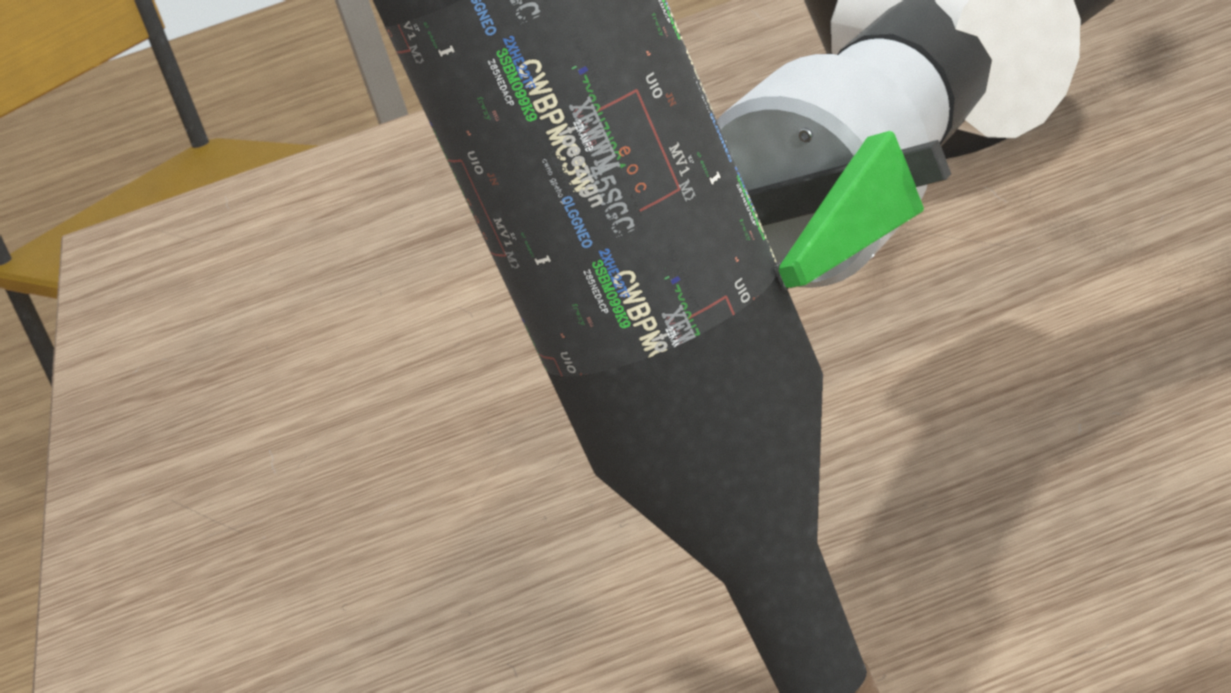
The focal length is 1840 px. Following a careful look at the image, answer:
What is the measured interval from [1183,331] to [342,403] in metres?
0.40

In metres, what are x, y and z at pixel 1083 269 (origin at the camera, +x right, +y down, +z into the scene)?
(0.210, -0.034, 0.822)

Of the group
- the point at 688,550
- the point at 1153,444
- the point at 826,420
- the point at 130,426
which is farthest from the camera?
the point at 130,426

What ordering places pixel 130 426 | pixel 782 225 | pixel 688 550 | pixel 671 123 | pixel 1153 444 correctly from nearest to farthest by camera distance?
pixel 671 123 → pixel 688 550 → pixel 782 225 → pixel 1153 444 → pixel 130 426

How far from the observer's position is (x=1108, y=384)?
0.74m

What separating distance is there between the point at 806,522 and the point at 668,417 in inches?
2.51

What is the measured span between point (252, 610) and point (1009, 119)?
1.200ft

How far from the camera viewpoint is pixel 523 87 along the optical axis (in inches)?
19.31

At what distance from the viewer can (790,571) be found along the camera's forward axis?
1.824ft

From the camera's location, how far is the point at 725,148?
52.7cm

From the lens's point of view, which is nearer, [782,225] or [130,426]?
[782,225]

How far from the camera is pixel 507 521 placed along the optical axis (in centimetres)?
76.9

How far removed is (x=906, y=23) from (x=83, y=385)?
53.7cm

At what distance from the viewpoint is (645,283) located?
19.93 inches

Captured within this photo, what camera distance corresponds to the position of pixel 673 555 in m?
0.71

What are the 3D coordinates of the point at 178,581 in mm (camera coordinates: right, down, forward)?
(-190, 102, 799)

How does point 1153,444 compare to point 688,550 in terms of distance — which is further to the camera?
point 1153,444

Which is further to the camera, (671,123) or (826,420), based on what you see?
(826,420)

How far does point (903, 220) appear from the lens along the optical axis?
0.57 metres

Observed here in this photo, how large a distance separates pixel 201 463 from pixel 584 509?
22.9 centimetres

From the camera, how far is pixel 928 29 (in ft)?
2.23

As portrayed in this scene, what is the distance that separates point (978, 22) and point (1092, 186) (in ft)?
0.73

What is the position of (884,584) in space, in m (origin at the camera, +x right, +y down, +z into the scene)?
(0.097, 0.086, 0.663)
